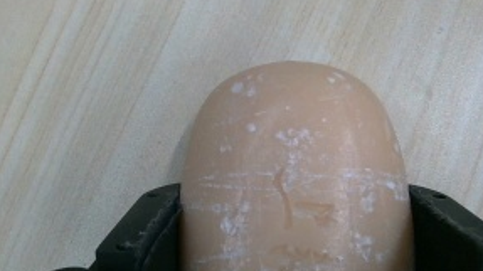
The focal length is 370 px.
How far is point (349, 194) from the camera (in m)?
0.07
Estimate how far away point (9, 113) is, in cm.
11.4
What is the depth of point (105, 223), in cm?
11.0
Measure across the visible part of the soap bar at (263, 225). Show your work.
Real size ≈ 5.1 cm
Opposite edges: (180, 225), (411, 225)
Size in the image = 411 - 180 = 231 px
